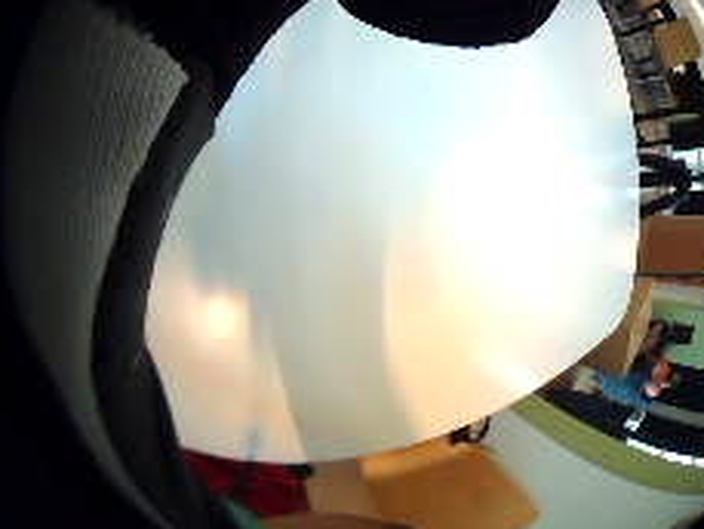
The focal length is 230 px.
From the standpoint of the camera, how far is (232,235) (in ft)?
0.399

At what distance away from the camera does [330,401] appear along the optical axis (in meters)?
0.152

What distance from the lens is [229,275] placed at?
0.126m

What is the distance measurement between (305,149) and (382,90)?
5.8 cm

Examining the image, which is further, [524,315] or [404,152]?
[524,315]

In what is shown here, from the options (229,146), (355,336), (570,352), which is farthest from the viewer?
(570,352)

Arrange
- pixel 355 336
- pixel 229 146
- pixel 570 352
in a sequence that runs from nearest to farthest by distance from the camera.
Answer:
pixel 229 146 → pixel 355 336 → pixel 570 352

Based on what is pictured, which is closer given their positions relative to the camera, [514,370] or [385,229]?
[385,229]

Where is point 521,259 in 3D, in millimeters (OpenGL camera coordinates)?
(133, -1, -153)

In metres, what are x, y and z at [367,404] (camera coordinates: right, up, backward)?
(0.006, -0.101, -0.157)

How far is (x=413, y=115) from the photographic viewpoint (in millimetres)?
118

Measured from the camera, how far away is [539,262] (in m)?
0.159

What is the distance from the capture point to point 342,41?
102 mm

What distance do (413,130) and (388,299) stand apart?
0.105 metres

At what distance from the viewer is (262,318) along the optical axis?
134 millimetres

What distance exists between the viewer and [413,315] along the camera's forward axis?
14.7cm

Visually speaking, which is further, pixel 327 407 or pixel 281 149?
pixel 327 407

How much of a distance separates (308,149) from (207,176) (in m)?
0.057

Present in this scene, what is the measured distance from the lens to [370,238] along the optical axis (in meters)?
0.133

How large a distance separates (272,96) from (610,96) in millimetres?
451

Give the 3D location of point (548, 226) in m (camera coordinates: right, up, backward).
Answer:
(0.169, 0.028, -0.152)

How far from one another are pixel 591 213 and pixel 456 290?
204 mm

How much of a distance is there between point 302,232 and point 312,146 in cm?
4.7
